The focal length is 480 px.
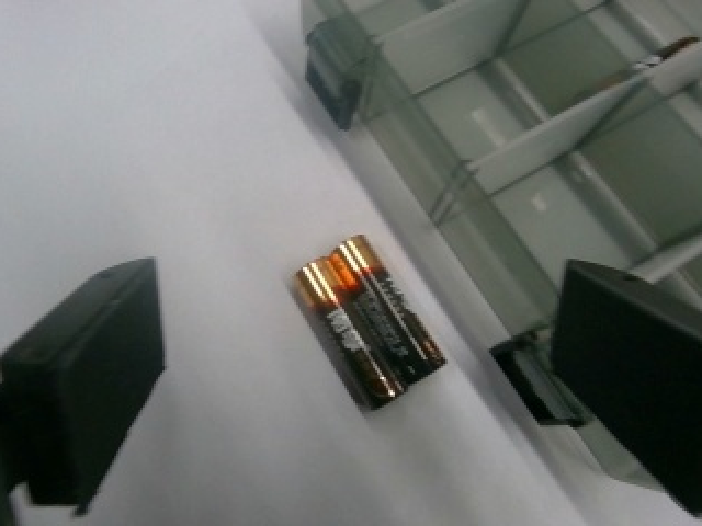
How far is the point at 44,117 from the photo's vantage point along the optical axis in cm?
17.4

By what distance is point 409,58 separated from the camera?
160mm

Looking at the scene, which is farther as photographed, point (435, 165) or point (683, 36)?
point (683, 36)

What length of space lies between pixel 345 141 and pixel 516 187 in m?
0.064

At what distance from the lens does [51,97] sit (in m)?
0.176

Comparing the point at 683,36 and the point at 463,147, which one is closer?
the point at 463,147

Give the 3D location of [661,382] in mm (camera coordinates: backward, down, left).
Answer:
(-73, 17, -45)

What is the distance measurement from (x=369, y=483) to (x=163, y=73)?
0.168m

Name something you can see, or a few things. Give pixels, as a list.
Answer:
- box (549, 143)

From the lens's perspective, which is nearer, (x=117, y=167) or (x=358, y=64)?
(x=358, y=64)

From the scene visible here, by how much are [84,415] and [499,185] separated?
0.478 ft

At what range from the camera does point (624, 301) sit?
0.260 ft

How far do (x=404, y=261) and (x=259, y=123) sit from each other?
76 mm

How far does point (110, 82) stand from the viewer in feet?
0.592

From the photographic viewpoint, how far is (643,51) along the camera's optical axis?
0.201m

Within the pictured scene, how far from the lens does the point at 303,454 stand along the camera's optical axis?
0.484 ft

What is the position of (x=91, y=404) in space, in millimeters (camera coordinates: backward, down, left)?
(-64, 20, 37)

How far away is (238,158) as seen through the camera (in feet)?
0.574
